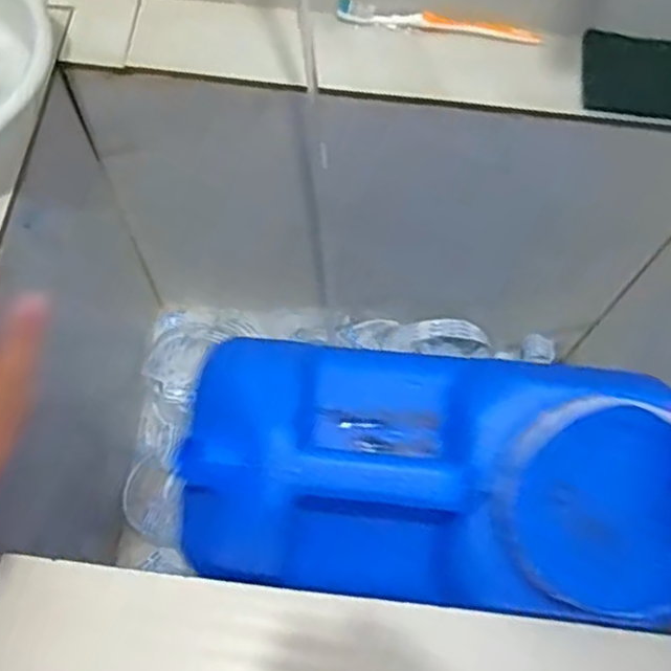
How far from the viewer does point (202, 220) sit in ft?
2.87

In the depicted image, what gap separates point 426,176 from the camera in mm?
747

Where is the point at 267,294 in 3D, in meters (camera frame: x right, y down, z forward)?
(-0.089, -0.046, 0.963)

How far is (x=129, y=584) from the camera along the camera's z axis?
1.541 feet

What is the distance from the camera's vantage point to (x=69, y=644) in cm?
45.1

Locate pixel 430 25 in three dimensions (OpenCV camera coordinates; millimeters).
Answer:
(78, -263, 697)

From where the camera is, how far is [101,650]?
45.2 centimetres

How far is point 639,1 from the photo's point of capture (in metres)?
0.67

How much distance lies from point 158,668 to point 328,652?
0.339ft

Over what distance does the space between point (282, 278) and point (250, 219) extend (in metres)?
0.09

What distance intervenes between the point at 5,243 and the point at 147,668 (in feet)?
1.10

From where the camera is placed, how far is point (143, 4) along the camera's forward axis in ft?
2.27

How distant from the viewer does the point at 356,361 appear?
1.749 ft

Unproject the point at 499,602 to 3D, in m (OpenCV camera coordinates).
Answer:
(0.102, 0.172, 0.491)

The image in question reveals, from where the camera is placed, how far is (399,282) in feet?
2.93

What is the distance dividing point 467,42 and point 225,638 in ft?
1.75
